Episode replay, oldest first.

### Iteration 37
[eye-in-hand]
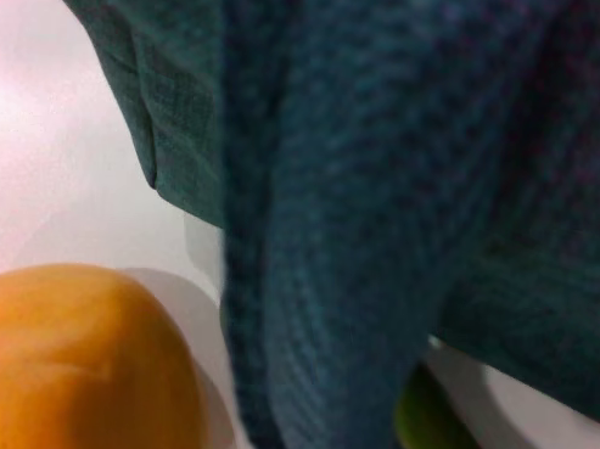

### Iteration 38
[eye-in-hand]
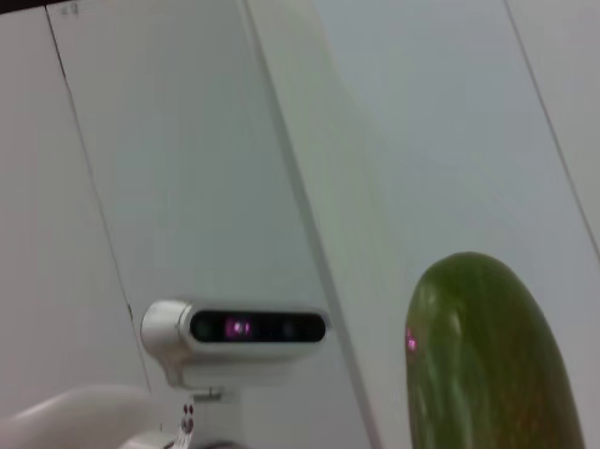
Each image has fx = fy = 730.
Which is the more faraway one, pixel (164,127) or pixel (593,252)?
pixel (164,127)

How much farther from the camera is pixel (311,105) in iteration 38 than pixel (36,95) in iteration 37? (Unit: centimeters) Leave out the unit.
97.3

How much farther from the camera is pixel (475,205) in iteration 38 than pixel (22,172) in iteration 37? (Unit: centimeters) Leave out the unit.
57.0

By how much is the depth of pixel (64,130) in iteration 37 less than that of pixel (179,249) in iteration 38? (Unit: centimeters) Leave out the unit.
113.3

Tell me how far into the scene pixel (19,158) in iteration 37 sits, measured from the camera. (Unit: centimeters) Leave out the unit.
23.8

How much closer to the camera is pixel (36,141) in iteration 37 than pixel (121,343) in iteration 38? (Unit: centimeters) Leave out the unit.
109.9

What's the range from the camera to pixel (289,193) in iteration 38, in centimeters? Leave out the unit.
141.7

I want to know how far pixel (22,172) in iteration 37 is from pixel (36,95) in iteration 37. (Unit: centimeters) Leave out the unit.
2.6

